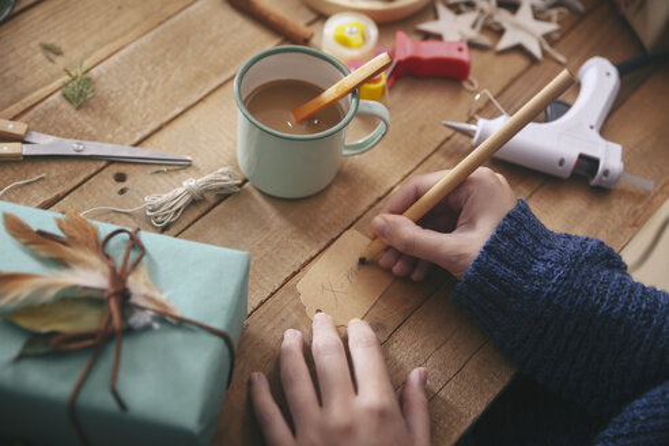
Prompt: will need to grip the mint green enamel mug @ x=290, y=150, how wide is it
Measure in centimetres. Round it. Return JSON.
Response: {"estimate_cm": 10}

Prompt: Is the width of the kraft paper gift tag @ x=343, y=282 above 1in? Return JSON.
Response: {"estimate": true}

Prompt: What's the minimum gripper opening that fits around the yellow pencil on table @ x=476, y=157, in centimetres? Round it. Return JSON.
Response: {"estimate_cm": 1}

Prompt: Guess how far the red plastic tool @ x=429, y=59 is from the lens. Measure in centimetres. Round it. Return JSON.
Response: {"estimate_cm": 64}

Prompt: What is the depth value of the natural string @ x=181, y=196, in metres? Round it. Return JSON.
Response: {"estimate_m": 0.57}

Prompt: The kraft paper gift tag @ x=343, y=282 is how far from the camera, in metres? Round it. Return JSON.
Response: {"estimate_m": 0.56}

